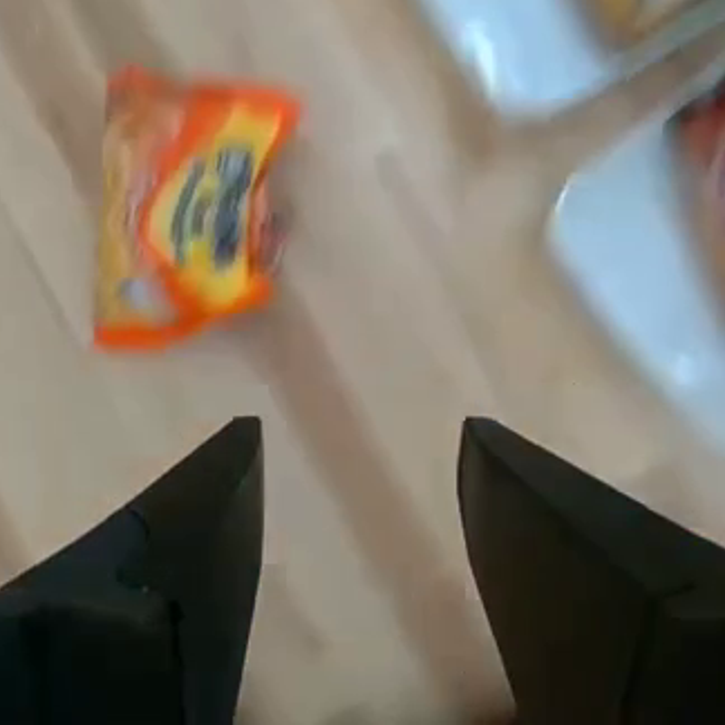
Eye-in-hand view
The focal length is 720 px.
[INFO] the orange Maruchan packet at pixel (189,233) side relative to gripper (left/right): Left.
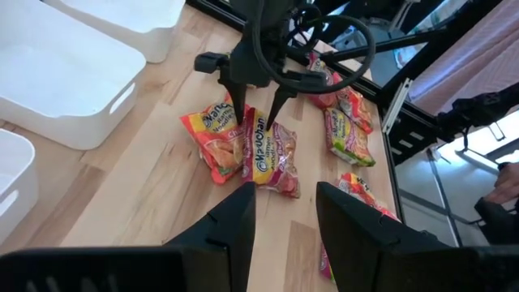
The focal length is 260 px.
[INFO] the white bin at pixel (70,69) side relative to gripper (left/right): Left.
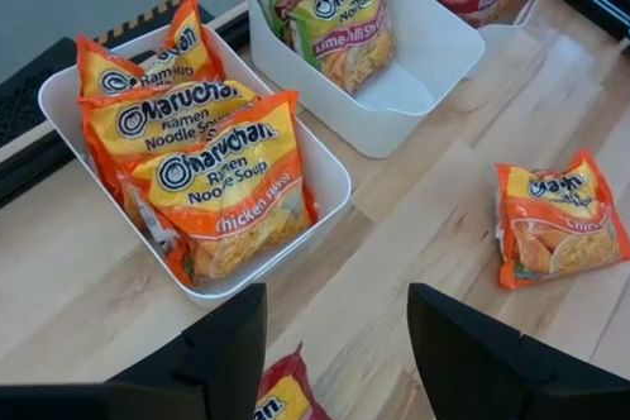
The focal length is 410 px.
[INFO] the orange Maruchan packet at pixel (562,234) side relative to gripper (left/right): Right.
